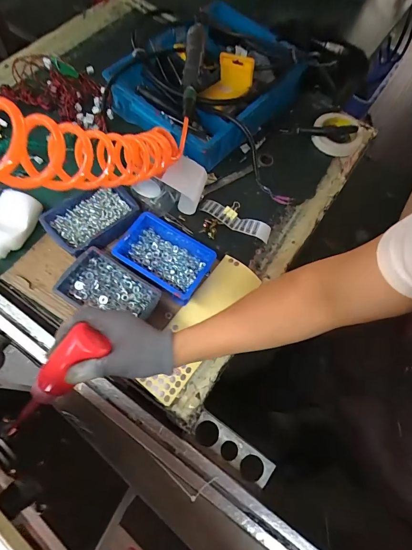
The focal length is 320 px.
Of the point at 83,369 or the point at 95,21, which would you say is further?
the point at 95,21

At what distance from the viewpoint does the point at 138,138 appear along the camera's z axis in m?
0.41

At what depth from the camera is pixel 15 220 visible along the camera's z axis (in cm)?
52.9

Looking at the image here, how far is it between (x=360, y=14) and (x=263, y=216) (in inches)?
45.86

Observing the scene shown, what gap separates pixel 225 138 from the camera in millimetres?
643

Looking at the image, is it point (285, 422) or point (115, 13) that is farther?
point (285, 422)

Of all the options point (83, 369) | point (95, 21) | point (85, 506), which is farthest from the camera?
point (95, 21)

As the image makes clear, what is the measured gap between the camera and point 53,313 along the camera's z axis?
1.680 feet

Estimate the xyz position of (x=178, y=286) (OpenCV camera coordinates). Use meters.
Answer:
(-0.046, 0.020, 0.533)

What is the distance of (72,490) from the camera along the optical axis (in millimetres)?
415

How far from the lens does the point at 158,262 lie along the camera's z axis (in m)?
0.55

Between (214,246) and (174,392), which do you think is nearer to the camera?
(174,392)

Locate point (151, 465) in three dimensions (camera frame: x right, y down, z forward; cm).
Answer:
(-8.0, 28.1, 46.6)

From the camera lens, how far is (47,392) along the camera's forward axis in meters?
0.35

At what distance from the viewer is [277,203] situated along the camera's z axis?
634 mm

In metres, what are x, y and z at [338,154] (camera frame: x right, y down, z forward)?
(0.301, -0.274, 0.718)

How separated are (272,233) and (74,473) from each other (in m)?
0.50

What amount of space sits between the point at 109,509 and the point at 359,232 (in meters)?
1.57

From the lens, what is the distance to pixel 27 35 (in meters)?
1.59

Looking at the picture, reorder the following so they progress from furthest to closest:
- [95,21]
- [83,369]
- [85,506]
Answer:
[95,21]
[85,506]
[83,369]

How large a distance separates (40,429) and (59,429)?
2.4 cm

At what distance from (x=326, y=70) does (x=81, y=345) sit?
0.78 meters

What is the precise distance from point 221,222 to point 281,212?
130 millimetres
